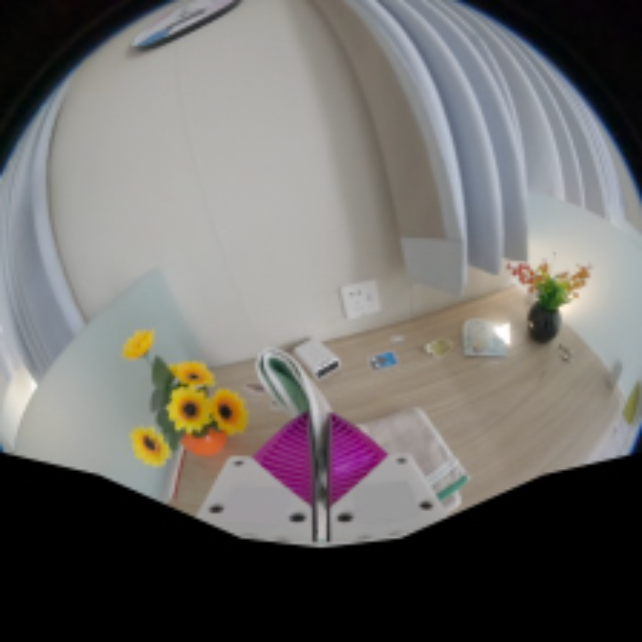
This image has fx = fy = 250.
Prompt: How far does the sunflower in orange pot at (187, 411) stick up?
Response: 10.5 in.

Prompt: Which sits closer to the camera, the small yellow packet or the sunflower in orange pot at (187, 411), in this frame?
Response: The sunflower in orange pot.

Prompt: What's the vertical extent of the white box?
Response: 1.1 in.

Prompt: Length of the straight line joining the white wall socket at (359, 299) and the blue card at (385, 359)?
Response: 6.3 in.

